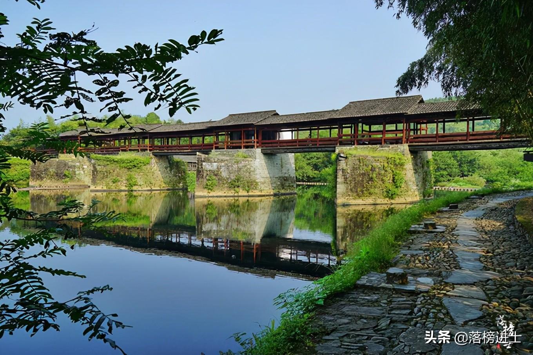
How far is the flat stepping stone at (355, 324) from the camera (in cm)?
357.0
